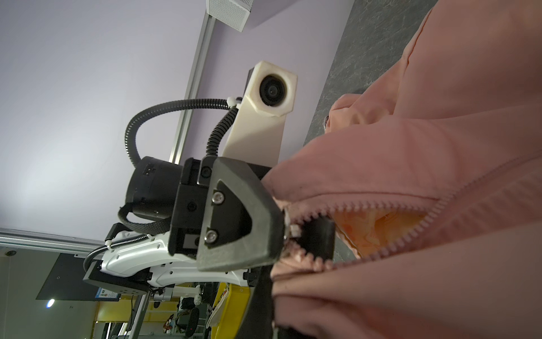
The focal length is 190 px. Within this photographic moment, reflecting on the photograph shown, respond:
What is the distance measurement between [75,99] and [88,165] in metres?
0.18

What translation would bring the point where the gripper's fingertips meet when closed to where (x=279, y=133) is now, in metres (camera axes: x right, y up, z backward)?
(0.006, 0.074, -0.064)

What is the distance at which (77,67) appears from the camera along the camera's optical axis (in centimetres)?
50.6

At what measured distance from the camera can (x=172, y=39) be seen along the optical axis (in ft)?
1.77

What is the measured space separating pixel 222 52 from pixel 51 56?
1.411ft

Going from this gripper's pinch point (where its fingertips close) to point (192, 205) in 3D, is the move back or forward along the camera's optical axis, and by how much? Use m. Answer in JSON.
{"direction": "forward", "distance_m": 0.038}

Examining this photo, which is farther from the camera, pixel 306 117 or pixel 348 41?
pixel 306 117

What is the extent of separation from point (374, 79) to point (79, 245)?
94.8 centimetres

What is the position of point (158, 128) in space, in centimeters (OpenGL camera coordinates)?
(-35.2, 10.0, -58.2)

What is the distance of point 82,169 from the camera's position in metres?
0.56

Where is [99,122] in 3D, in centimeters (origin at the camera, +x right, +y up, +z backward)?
(-50.2, 10.9, -54.6)

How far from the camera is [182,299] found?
3.086 feet

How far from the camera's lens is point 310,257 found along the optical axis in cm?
6.7

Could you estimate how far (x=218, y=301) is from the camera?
2.700 feet

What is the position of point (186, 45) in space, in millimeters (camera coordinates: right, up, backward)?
(-253, 318, -549)

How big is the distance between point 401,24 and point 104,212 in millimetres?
917

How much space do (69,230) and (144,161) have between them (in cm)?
68.2

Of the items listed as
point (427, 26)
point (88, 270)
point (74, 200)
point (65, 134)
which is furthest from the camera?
point (74, 200)

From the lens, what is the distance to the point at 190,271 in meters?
0.40

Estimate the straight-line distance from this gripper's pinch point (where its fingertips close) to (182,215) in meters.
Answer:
0.07

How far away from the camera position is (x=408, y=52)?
29.0cm

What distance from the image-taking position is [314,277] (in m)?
0.06

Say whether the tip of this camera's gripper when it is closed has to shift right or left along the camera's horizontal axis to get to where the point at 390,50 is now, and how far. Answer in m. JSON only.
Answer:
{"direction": "right", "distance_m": 0.239}

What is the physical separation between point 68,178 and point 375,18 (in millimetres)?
934

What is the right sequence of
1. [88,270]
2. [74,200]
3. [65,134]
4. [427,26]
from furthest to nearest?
1. [74,200]
2. [65,134]
3. [88,270]
4. [427,26]

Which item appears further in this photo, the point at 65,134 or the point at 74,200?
the point at 74,200
